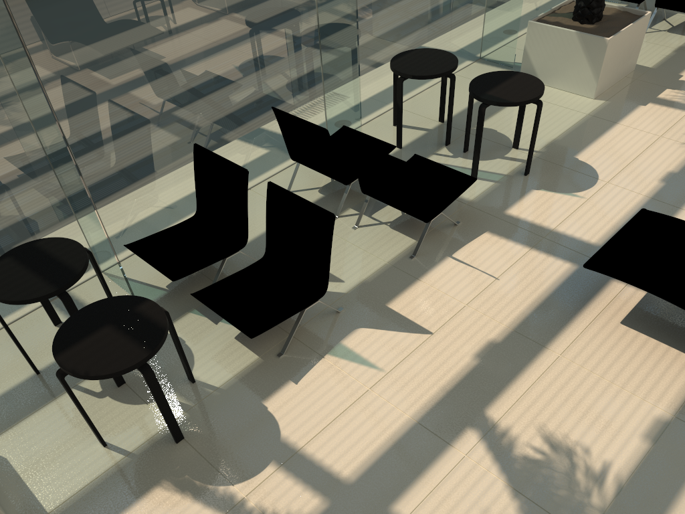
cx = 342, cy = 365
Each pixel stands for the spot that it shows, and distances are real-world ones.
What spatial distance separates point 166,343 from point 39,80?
190 centimetres

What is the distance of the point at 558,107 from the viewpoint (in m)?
6.67

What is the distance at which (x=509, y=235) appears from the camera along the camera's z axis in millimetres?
5146

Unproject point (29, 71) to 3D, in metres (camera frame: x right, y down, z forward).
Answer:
(-1.93, -1.81, 3.60)

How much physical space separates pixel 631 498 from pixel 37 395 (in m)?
4.03

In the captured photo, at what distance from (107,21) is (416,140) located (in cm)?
332

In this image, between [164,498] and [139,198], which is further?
[139,198]

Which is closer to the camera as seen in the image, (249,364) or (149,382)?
(149,382)

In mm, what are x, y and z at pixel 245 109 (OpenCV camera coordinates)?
(-900, -2369, 5396)

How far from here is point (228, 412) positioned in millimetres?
4024

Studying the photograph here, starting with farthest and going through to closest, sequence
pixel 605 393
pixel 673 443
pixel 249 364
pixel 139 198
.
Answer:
pixel 139 198 > pixel 249 364 > pixel 605 393 > pixel 673 443

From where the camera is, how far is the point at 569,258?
4890mm

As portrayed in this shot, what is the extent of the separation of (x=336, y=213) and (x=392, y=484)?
2.90m

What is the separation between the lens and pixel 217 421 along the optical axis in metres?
3.98

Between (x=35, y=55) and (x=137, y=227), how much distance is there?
1.54 metres

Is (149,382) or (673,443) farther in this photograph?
(673,443)

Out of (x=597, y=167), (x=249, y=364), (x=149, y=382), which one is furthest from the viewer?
(x=597, y=167)

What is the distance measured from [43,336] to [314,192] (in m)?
2.82

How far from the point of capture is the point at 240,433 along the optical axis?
3903 millimetres

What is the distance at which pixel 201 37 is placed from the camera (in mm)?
4742

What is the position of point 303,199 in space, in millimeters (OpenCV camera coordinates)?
(-278, -1184, 4149)

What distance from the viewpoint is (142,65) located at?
178 inches

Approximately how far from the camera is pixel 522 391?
399 centimetres
